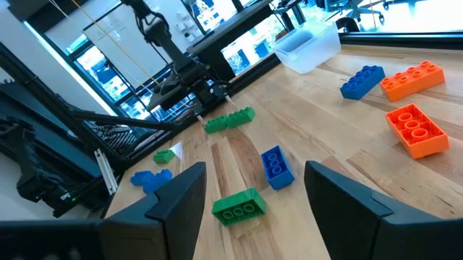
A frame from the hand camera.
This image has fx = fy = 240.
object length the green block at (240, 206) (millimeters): 66
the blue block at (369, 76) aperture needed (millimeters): 34
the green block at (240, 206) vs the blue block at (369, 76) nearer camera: green block
